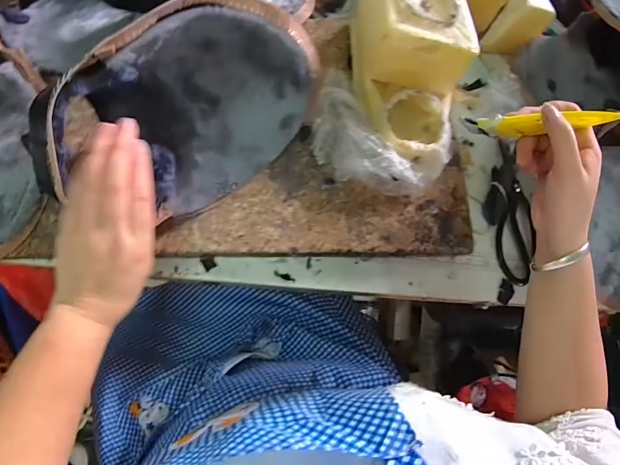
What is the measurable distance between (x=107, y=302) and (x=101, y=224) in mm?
63

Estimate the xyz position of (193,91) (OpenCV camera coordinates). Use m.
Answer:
(-0.102, -0.132, 0.355)

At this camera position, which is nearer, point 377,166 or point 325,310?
point 377,166

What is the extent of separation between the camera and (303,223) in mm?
413

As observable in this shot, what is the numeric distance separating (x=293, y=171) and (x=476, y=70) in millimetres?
355

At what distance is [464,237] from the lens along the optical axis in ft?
1.437

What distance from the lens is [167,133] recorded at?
1.214 ft

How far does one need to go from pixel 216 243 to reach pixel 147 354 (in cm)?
23.7

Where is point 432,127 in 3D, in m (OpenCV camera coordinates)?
(0.136, -0.113, 0.426)

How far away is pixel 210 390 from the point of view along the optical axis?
427 millimetres

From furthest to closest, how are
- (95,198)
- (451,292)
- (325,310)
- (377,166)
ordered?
(325,310), (451,292), (377,166), (95,198)

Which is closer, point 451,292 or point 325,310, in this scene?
point 451,292

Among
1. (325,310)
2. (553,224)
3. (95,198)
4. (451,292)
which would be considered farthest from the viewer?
(325,310)

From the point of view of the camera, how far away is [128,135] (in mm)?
258

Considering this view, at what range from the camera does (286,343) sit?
524 mm

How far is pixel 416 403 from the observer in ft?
0.833

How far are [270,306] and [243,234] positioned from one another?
7.64 inches

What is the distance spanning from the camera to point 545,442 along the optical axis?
0.664 ft

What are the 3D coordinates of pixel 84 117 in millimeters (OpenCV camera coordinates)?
(-248, -137, 406)

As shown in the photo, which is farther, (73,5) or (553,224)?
(73,5)

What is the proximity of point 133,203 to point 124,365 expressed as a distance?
34.1 cm

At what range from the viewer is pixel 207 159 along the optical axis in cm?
38.7

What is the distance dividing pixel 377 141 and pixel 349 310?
10.58 inches
